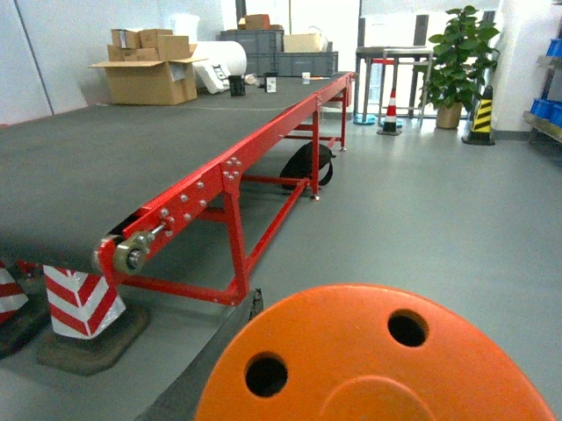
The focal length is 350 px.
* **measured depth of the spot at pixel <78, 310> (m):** 1.32
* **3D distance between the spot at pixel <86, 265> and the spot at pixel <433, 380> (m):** 0.77
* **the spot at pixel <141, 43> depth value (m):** 2.04
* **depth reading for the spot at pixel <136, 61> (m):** 2.02
